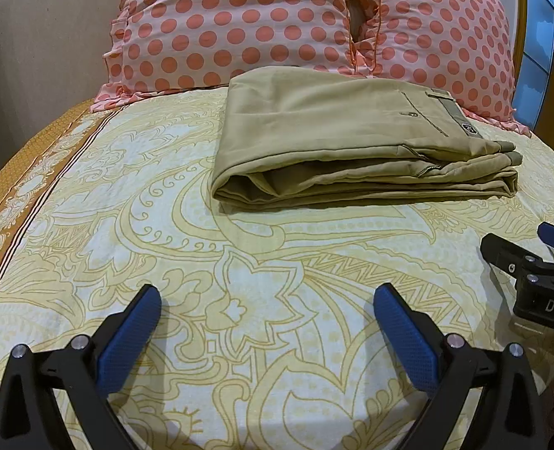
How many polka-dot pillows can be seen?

Two pillows.

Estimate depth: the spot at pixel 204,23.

Close to 11.9 inches.

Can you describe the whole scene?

A folded khaki garment lies on a bed covered with a cream sheet with a yellow floral and paisley pattern. Pink pillows with darker polka dots rest behind it. Black gripper parts with blue pads reach in from the bottom and right edges of the view.

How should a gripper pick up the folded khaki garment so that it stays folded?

Grip all the layers together and lift slowly, supporting it from underneath if possible.

